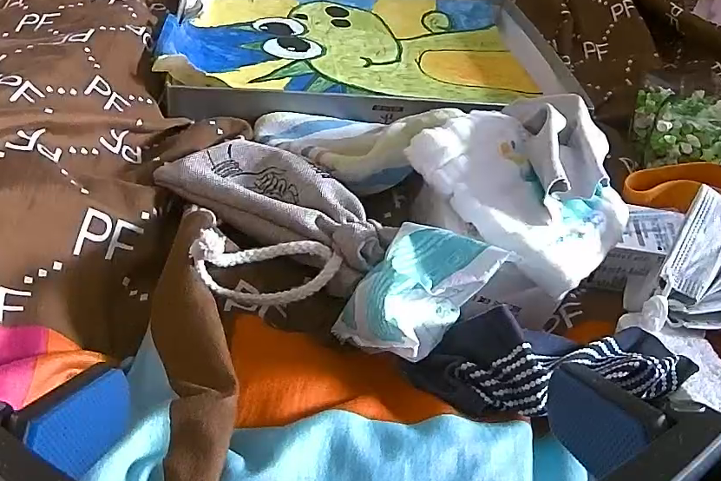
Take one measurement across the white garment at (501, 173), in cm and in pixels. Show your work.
Physical size ≈ 12.0 cm
Edges: (444, 124), (602, 259)
Apparent size = sqrt((602 - 444)^2 + (259 - 124)^2) = 208 px
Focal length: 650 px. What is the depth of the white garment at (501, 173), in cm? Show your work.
Depth = focal length * physical size / apparent size = 650 * 12.0 / 208 = 37.5 cm
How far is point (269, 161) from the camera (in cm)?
38.3
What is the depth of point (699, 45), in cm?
66.6
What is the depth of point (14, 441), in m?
0.081
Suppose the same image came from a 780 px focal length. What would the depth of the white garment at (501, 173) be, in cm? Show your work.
Depth = focal length * physical size / apparent size = 780 * 12.0 / 208 = 45.0 cm
